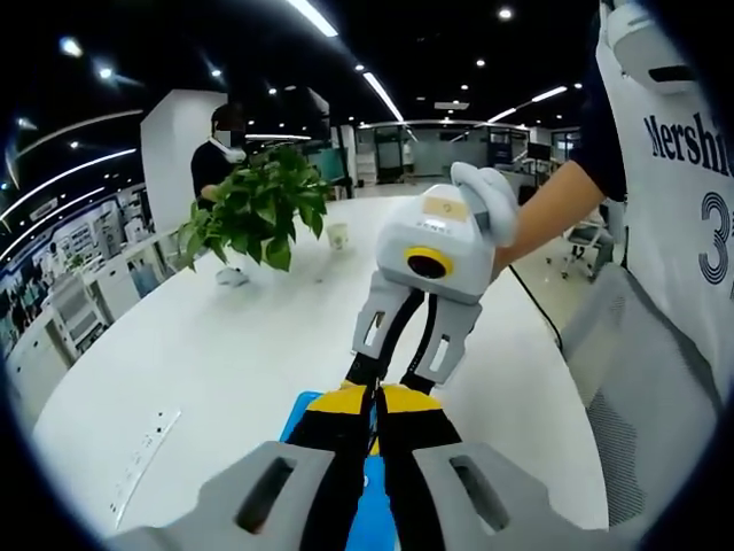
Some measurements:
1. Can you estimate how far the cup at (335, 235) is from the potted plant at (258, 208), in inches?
roughly 12.7 in
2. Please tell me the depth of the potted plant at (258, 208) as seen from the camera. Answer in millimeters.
roughly 419 mm
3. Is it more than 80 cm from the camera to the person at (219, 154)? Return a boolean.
true
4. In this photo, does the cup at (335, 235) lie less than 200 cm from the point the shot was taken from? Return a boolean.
true
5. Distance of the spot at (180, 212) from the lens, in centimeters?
roughly 235.0 cm
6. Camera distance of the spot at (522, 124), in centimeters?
roughly 438.5 cm
